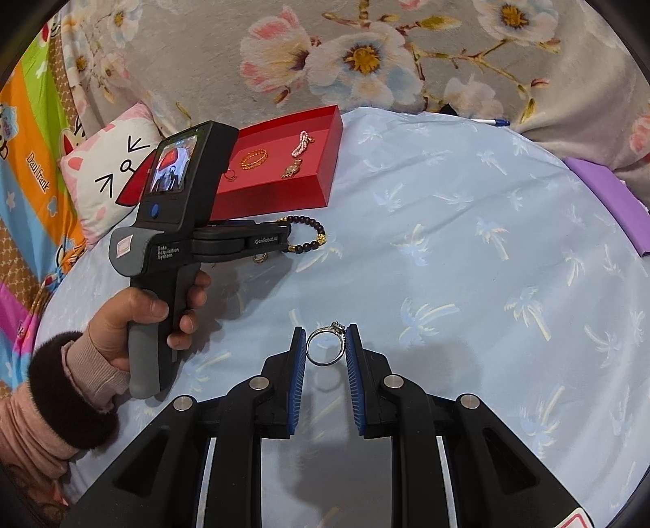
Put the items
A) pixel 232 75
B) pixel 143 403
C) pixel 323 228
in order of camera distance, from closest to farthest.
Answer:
pixel 143 403, pixel 323 228, pixel 232 75

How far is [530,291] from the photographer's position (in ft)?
0.519

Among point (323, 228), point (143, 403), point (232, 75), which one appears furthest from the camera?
point (232, 75)

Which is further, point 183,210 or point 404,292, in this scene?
point 404,292

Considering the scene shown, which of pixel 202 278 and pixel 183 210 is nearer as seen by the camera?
pixel 183 210

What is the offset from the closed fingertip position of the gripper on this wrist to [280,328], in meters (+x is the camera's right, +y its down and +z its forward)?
(-0.039, 0.009, 0.070)

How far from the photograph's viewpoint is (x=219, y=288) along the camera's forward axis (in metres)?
0.248

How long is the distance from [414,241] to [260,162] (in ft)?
1.072

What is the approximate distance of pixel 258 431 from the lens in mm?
64

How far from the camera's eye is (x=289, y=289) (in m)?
0.226

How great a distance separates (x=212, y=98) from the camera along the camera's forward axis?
462mm

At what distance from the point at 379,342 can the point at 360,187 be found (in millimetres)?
210

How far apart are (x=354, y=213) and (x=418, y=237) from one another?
0.084 meters

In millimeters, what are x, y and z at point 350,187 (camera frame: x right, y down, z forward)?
(31, -110, 313)

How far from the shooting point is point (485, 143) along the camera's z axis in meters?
0.294

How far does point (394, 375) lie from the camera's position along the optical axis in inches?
3.17

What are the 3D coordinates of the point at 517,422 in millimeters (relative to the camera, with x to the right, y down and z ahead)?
(123, 97, 105)

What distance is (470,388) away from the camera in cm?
13.2

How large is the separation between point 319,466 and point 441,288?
0.159 m

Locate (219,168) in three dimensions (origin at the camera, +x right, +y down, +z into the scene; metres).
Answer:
(-0.075, -0.073, 0.154)

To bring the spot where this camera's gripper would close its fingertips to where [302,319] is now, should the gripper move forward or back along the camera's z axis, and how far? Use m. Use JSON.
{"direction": "forward", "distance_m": 0.072}

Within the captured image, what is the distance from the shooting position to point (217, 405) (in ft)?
0.231

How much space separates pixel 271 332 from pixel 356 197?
0.191 meters

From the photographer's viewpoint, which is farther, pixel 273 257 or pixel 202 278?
pixel 273 257

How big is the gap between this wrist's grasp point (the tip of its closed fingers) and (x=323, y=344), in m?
0.055

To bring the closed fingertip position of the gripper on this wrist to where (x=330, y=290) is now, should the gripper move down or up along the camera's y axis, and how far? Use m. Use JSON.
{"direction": "up", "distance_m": 0.022}

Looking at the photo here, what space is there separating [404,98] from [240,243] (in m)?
0.457
